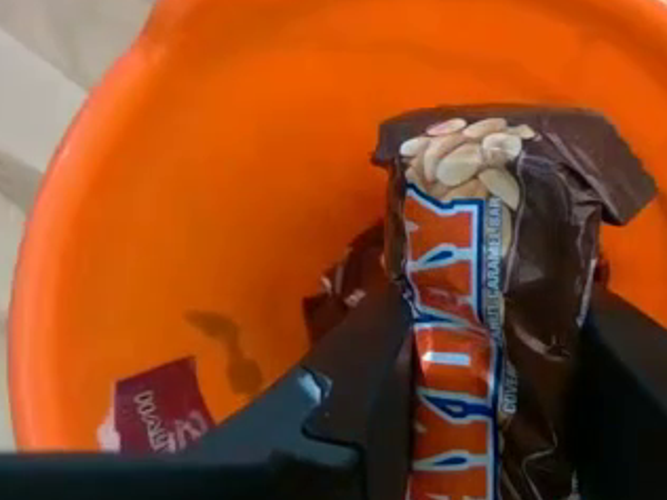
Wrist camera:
The brown candy bar at (x=499, y=245) has a depth from the camera of 3 inches.
The straight-line distance between the orange basket at (x=435, y=74) and the brown candy bar at (x=499, y=245) is 3 inches.
Seen from the camera, the spot at pixel (x=627, y=258) lies at a depth of 7 inches.
Straight-line distance, the spot at pixel (x=560, y=252) to the spot at pixel (x=207, y=241): 4 inches.
As the crow flies, the spot at pixel (x=191, y=218) to the spot at pixel (x=140, y=465) is 5 inches.
The segment joining the spot at pixel (x=556, y=433) and the spot at pixel (x=634, y=104) has a length of 4 inches.
From the lens, the spot at pixel (x=191, y=218) is about 7 inches away.
